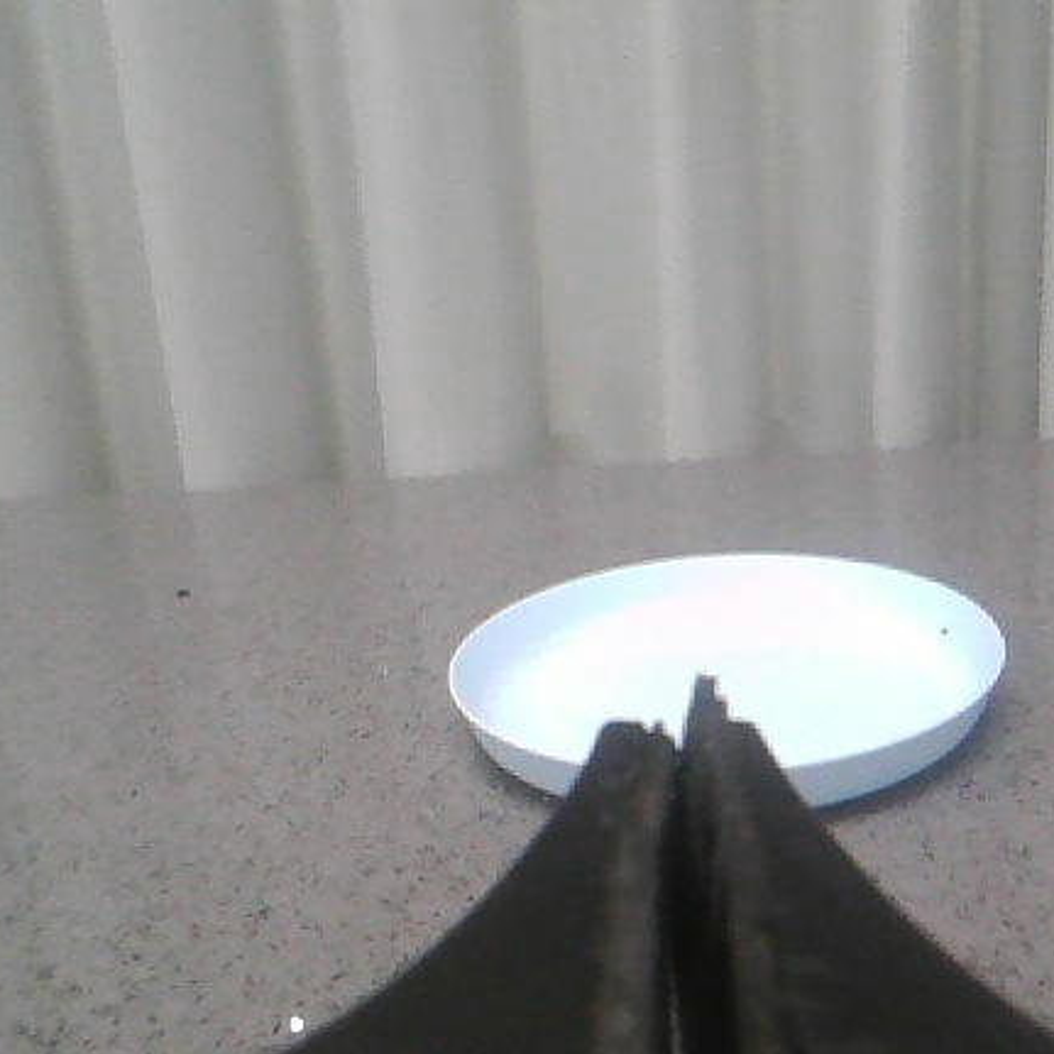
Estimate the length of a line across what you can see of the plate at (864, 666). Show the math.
Actual span ≈ 17.8 cm
Edges: (451, 665), (991, 685)
Apparent span = √((991 − 451)² + (685 − 665)²) = 540 px
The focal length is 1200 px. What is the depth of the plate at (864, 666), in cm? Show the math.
Depth = focal length × actual span / apparent span = 1200 × 17.8 / 540 = 39.6 cm
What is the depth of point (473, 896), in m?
0.308
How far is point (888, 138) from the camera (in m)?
0.704
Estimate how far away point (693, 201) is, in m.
0.716
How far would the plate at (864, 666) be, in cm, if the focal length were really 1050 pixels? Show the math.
Depth = focal length × actual span / apparent span = 1050 × 17.8 / 540 = 34.6 cm
